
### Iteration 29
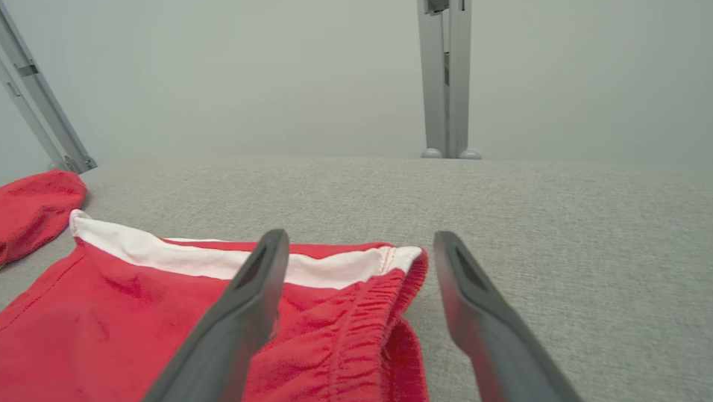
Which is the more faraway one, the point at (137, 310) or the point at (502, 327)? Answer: point at (137, 310)
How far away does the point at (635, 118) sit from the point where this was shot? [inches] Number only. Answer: 21.5
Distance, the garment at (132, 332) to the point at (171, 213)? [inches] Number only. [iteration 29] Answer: 6.1
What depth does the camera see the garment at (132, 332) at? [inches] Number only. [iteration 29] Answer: 8.8

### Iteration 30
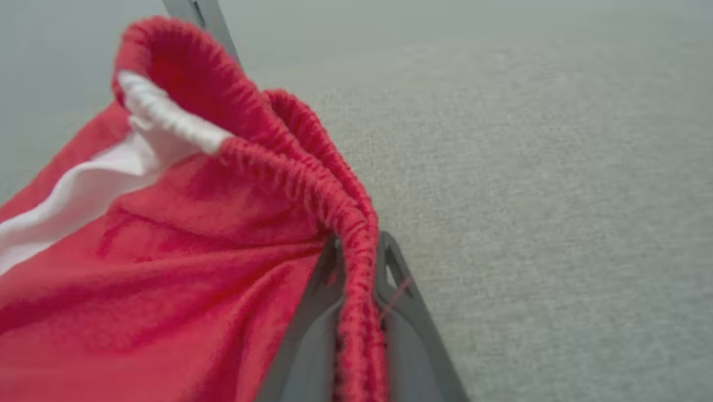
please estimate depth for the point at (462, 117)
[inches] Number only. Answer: 8.4
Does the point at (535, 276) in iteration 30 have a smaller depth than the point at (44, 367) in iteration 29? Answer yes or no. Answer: yes
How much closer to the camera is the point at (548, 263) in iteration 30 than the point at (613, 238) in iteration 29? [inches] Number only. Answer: 4.0
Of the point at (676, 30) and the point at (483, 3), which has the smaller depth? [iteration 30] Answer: point at (676, 30)
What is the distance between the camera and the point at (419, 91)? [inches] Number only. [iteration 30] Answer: 9.5
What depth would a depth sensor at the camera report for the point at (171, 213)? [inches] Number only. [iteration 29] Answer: 14.1
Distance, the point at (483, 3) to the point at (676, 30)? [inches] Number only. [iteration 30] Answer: 13.4
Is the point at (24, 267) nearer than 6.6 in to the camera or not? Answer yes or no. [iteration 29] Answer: no
